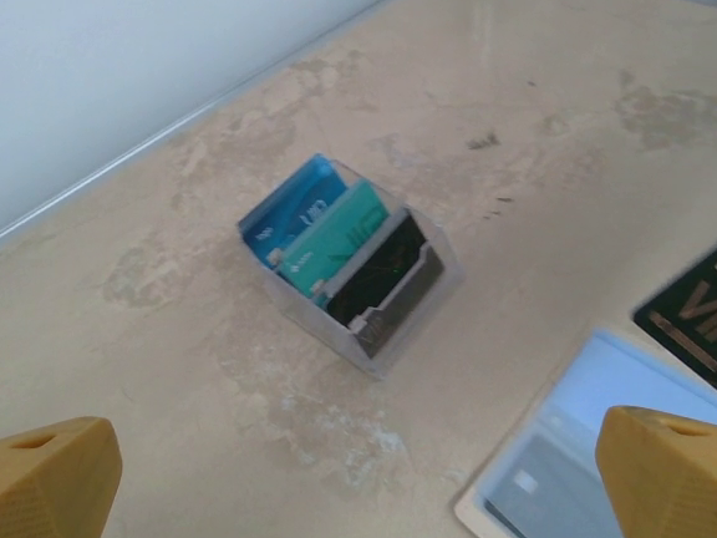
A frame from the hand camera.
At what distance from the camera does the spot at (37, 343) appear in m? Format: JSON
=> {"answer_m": 0.389}
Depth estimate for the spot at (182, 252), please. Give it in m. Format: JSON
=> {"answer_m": 0.424}
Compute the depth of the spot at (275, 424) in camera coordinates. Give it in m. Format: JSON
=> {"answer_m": 0.322}
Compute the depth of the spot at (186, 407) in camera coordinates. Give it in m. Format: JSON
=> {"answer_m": 0.338}
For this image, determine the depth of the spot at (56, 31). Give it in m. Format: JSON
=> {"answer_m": 0.479}
